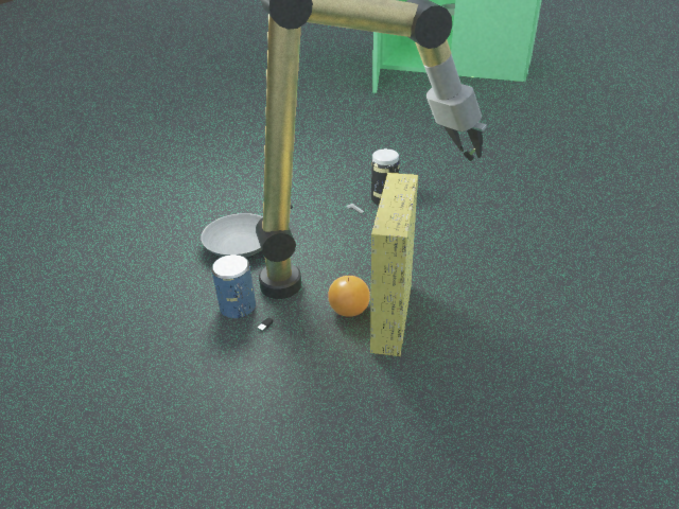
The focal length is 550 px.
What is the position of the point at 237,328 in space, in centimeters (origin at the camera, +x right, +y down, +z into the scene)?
(-20.2, 14.6, 109.1)

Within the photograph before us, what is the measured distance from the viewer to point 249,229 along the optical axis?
1349mm

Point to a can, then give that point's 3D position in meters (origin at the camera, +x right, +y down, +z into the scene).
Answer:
[233, 286], at (-0.203, 0.062, 1.060)

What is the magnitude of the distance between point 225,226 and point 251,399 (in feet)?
1.714

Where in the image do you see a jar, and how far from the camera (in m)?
(380, 171), 1.376 m

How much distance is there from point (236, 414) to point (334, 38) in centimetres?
221.9

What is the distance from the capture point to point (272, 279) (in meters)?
1.150

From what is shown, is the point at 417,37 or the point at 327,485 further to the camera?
the point at 417,37

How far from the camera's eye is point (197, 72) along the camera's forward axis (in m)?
2.346

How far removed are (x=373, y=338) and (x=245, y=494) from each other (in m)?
0.342

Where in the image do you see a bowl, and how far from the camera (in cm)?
[232,235], 134.2 cm

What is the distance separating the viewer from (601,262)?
122.7 cm

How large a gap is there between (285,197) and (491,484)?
0.596 m

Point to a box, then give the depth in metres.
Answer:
(393, 263), 0.894 metres

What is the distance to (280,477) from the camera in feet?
2.723

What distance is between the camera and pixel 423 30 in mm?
907

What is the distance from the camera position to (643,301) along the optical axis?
1.121 metres

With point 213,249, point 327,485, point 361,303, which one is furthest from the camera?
point 213,249

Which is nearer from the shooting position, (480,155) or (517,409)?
(517,409)

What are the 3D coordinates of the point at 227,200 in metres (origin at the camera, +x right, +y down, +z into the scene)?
(-0.301, -0.144, 1.486)

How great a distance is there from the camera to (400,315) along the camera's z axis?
3.141 feet
